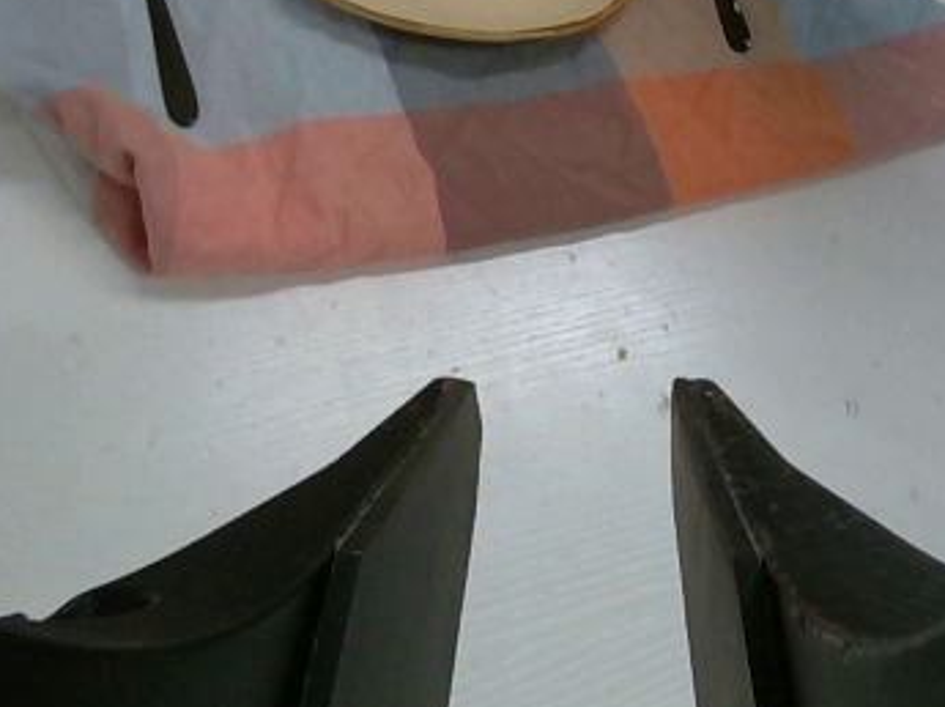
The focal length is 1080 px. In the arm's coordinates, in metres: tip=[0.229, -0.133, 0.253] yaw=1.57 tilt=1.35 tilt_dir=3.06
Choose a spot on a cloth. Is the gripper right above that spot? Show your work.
Cloth: pixel (524, 143)
Where the gripper would land: (351, 635)
Offset right in the picture ≈ 0.051 m
Offset up in the picture ≈ 0.198 m
Picture right, in the arm's axes = (cos(yaw), sin(yaw)) = (cos(1.57), sin(1.57)) = (0.001, 1.000)
Picture up, in the arm's axes = (-sin(yaw), cos(yaw)) = (-1.000, 0.001)
Move = offset right × picture right + offset up × picture up = 0.051 × (0.001, 1.000) + 0.198 × (-1.000, 0.001) = (-0.198, 0.051) m
New position = tip + move = (0.229, -0.133) + (-0.198, 0.051) = (0.031, -0.082) m
Length of the move = √((-0.198)² + 0.051²) = 0.204 m
Lined up (within 0.02 m)? 0.204 ≥ 0.02, so no
